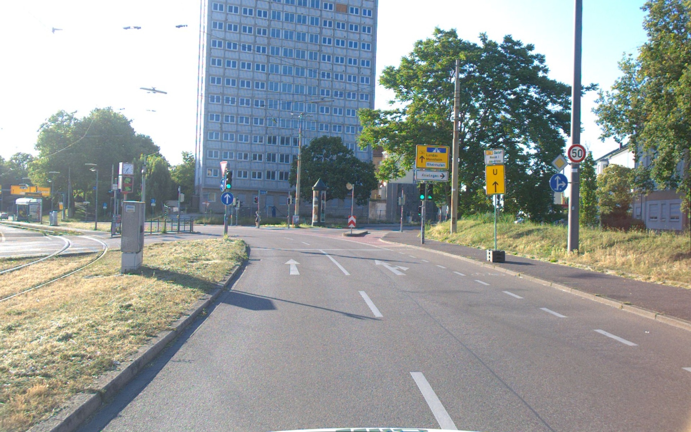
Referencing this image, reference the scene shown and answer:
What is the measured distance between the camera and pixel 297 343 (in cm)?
693

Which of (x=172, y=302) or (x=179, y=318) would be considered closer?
(x=179, y=318)

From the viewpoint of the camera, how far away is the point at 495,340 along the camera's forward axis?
23.8 feet

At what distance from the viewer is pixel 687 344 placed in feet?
23.7

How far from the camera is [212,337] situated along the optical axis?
23.5ft

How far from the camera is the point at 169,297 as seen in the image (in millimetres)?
9591

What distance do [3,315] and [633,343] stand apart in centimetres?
837

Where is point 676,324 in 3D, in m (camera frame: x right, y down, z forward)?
(4.76, 1.57, 8.50)

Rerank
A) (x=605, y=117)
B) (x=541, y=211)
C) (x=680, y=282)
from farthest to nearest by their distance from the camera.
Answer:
(x=541, y=211), (x=605, y=117), (x=680, y=282)

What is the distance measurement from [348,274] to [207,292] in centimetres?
490

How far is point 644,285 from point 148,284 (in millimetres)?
10241

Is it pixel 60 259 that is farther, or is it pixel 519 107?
pixel 519 107

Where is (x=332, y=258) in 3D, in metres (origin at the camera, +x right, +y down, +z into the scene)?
(-0.67, 1.51, 20.08)

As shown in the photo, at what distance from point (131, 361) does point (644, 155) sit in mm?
25651

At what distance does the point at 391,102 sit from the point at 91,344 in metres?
52.4

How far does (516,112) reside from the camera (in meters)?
50.6

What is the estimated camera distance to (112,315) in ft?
25.4

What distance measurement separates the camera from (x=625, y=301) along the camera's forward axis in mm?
10038

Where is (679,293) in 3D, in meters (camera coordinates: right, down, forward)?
(6.36, 1.50, 11.27)

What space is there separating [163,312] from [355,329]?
2.73m

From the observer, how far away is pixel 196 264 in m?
15.0

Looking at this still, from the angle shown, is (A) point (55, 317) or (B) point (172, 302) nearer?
(A) point (55, 317)

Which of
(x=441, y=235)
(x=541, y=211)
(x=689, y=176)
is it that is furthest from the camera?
(x=541, y=211)
